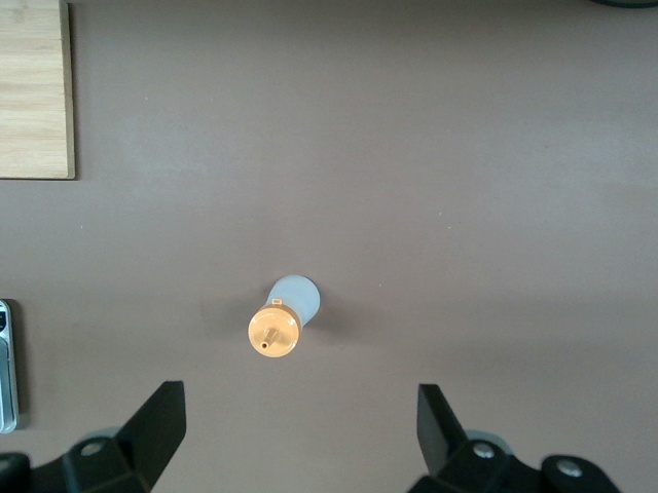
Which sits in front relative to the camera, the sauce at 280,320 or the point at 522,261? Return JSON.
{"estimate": "sauce at 280,320"}

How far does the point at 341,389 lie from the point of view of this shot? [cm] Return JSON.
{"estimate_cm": 57.3}

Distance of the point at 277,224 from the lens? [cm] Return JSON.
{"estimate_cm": 55.5}

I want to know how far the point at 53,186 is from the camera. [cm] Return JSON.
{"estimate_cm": 56.6}

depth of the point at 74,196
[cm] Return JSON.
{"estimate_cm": 56.6}

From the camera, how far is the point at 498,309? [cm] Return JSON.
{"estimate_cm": 55.1}

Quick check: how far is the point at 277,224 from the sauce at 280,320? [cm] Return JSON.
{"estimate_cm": 18.5}

